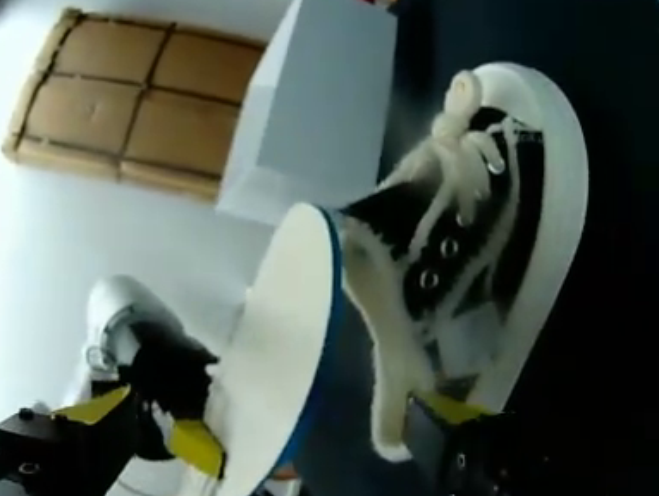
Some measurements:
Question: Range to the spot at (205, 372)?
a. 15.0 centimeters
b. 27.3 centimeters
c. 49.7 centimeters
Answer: b. 27.3 centimeters

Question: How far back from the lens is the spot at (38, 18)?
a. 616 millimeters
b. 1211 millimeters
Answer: b. 1211 millimeters

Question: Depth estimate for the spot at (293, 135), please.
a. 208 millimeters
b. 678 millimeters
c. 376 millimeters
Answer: c. 376 millimeters

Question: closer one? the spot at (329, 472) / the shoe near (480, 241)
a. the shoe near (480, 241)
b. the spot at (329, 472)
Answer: a. the shoe near (480, 241)

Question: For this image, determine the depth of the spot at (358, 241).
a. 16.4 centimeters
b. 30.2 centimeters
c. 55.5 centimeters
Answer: a. 16.4 centimeters

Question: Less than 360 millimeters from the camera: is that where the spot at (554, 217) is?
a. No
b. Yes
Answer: b. Yes

